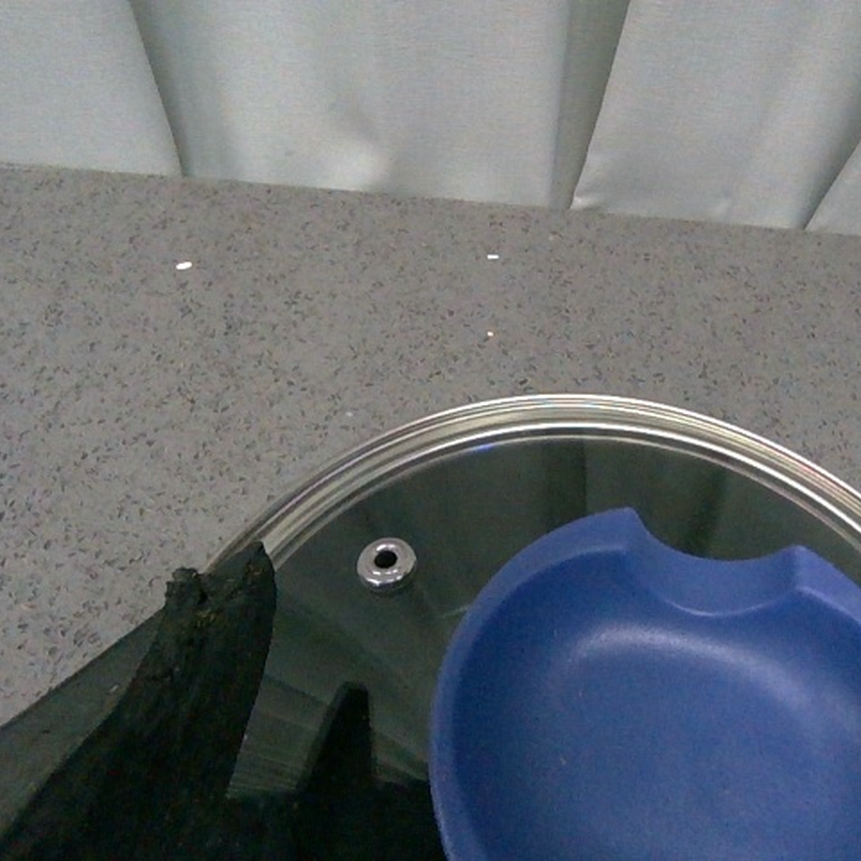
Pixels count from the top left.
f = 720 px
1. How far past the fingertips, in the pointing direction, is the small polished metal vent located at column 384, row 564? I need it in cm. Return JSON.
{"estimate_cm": 5.0}
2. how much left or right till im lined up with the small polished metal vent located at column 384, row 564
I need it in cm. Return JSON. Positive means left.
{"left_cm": 3.7}
